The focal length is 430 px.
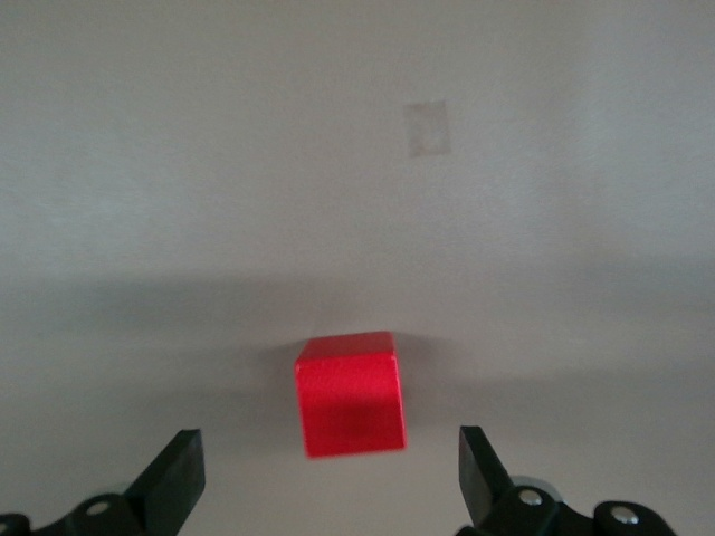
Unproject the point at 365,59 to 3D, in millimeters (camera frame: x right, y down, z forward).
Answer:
(3, -117, 237)

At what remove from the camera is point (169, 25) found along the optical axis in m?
0.237

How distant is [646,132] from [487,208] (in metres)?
0.098

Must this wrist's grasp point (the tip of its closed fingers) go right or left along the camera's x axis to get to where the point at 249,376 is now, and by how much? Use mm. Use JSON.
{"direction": "left", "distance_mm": 55}

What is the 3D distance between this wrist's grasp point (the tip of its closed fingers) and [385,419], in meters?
0.048

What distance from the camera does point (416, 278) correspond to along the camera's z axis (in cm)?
24.7

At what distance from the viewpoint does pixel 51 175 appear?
9.59 inches

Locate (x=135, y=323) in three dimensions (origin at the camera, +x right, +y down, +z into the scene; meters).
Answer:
(-0.131, 0.029, 0.250)

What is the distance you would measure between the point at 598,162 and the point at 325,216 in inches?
6.13

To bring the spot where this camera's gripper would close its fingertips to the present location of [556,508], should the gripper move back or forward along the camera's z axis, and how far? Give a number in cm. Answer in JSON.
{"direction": "back", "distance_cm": 6.4}

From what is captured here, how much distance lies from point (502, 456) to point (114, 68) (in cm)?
31.3

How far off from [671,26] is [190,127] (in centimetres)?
27.0

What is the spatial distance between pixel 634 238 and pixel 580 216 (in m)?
0.034

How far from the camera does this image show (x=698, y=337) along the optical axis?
248 mm

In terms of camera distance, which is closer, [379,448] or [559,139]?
[379,448]

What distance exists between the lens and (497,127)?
0.240 m

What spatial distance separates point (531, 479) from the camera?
254mm

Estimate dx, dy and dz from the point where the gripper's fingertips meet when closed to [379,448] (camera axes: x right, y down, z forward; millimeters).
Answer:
(19, 22, 43)

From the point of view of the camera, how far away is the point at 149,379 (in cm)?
25.2

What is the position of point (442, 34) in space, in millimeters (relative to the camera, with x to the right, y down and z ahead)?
(45, -131, 236)

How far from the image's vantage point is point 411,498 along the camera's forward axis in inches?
10.10

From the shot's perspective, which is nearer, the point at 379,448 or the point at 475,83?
the point at 379,448

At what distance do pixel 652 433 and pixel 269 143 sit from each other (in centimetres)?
27.8

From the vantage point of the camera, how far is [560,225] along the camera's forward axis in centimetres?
24.3
